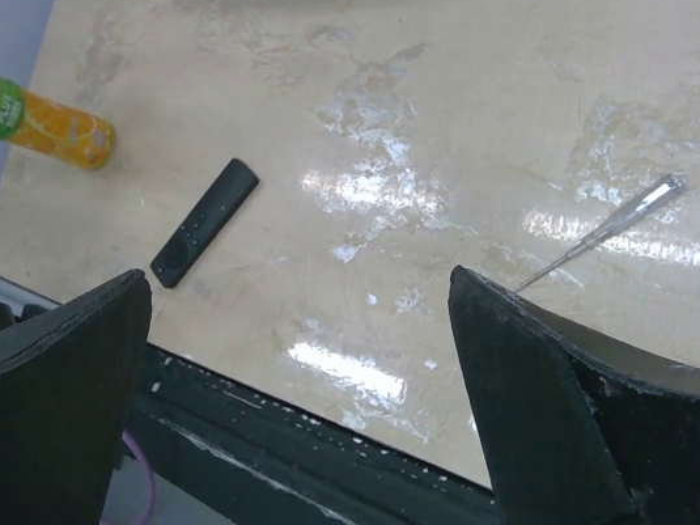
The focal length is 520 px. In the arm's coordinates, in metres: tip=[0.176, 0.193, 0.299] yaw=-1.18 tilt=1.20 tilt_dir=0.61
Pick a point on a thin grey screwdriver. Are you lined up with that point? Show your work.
Thin grey screwdriver: pixel (656, 197)
Going straight down, the gripper lands at: (485, 329)
Gap right in the image: about 0.123 m
Gap up in the image: about 0.085 m
Image right, in the arm's axes = (cos(yaw), sin(yaw)) = (cos(-1.18), sin(-1.18)) = (0.381, -0.925)
Image up, in the arm's axes = (-sin(yaw), cos(yaw)) = (0.925, 0.381)
Move = gap right * image right + gap up * image up = 0.123 * (0.381, -0.925) + 0.085 * (0.925, 0.381) = (0.125, -0.081) m
Goal = tip + move = (0.176, 0.193) + (0.125, -0.081) = (0.301, 0.112) m
Distance to move = sqrt(0.125^2 + (-0.081)^2) = 0.149 m
Lined up (within 0.02 m)? 0.149 >= 0.02, so no
